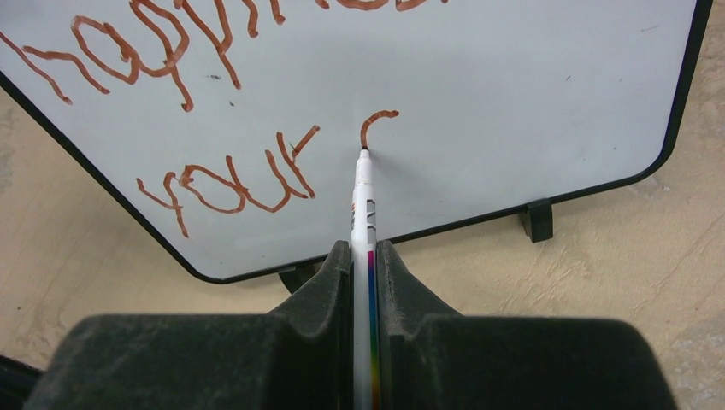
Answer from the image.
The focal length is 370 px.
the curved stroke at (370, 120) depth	179 millimeters
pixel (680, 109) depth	179 millimeters
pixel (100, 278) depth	304 millimeters
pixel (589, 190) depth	210 millimeters
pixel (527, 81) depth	167 millimeters
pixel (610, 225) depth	236 millimeters
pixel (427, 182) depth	204 millimeters
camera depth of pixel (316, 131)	183 millimeters
